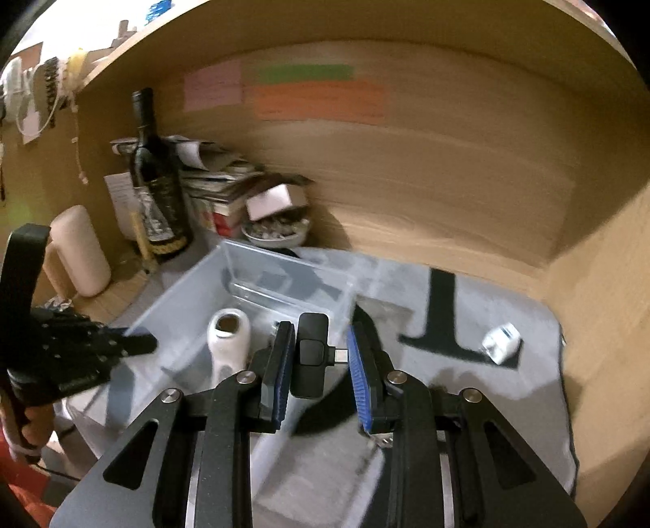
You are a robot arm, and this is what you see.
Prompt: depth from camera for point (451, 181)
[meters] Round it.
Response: 0.31

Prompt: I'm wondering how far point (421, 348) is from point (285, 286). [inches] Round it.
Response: 7

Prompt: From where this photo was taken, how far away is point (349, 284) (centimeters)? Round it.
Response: 23

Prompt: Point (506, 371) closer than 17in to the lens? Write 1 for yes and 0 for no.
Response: 1

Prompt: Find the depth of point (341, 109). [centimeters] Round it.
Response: 30

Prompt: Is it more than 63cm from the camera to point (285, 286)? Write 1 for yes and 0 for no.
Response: 0

